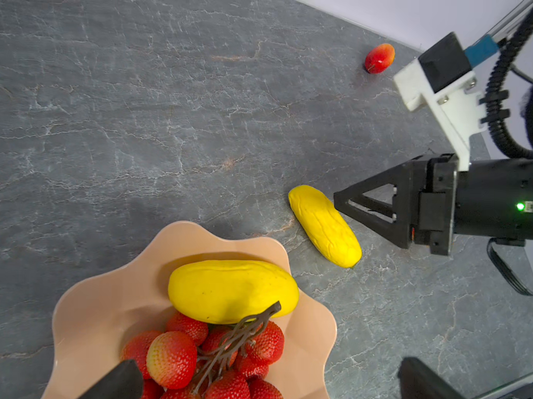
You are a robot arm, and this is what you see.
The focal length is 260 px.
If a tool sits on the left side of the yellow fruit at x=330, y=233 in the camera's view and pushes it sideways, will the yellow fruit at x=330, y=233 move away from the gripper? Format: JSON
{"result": "yes"}
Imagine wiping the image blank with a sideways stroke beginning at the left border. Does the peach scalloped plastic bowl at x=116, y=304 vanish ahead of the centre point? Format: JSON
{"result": "yes"}
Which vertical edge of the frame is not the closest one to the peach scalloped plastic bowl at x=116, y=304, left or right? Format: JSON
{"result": "right"}
